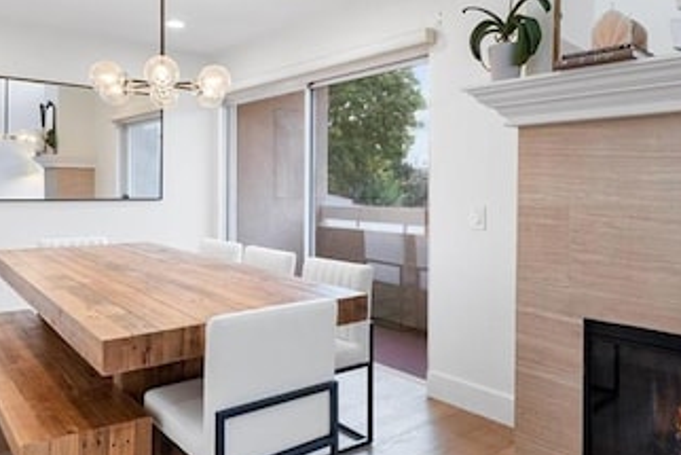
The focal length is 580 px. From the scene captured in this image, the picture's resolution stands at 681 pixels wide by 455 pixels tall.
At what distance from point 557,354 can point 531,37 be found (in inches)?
51.7

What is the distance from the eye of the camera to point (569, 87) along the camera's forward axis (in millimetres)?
2038

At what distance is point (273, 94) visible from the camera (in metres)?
4.65

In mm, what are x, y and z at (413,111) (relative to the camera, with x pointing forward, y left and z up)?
(3653, -440, 743)

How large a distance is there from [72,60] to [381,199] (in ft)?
8.66

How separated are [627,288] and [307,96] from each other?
2.88m

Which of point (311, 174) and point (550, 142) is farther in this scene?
point (311, 174)

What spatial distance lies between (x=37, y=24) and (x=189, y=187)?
180 centimetres

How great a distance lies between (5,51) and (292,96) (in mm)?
2169

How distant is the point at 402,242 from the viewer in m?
3.80

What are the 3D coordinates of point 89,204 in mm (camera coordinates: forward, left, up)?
(4419, 2018, 193)

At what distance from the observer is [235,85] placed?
4.80m

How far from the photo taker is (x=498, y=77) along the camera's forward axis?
255 centimetres

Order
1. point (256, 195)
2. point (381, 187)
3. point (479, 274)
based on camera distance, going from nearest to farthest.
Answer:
1. point (479, 274)
2. point (381, 187)
3. point (256, 195)

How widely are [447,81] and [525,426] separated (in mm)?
1794

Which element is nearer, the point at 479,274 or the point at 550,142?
the point at 550,142

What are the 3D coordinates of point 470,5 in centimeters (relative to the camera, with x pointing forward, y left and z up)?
(305, -67, 118)

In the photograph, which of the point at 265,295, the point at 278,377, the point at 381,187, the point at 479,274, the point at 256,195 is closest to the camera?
the point at 278,377

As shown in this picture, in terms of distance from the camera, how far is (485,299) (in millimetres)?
3131

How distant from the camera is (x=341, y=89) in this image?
4.19 metres

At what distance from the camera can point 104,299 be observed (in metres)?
1.99

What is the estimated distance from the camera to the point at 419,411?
318 cm

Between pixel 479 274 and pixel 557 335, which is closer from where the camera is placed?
pixel 557 335
